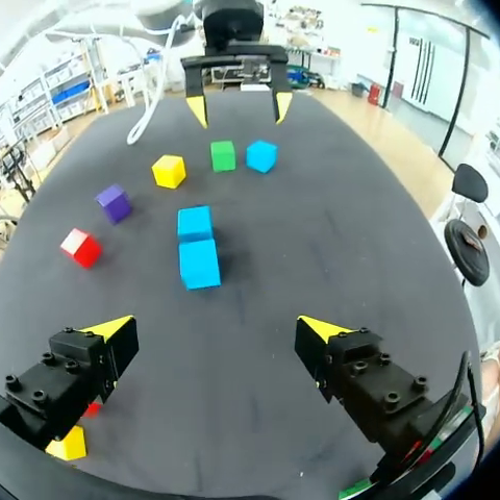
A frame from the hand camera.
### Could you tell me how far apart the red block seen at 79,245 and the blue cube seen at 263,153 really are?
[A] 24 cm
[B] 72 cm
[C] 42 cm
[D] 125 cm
[A]

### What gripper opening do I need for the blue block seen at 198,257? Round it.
3 cm

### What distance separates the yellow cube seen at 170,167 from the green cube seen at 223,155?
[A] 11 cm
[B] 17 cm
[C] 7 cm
[C]

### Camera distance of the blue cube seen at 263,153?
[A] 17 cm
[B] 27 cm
[B]

